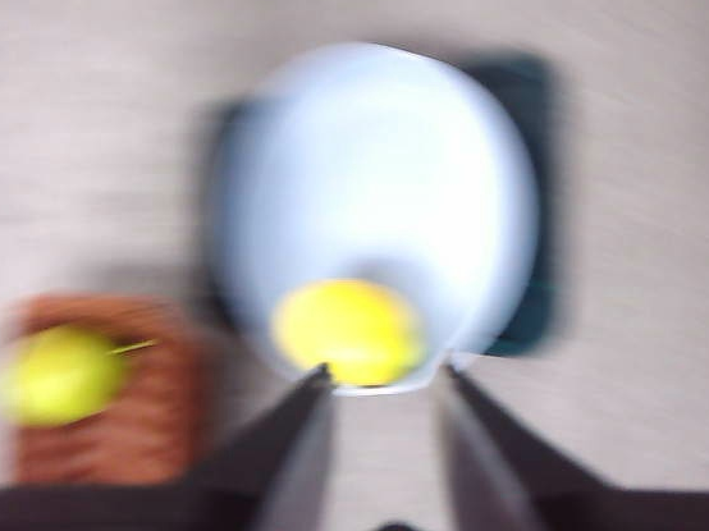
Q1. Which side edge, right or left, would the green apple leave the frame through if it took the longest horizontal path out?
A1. Right

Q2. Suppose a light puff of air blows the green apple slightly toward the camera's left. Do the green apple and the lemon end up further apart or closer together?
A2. Further apart

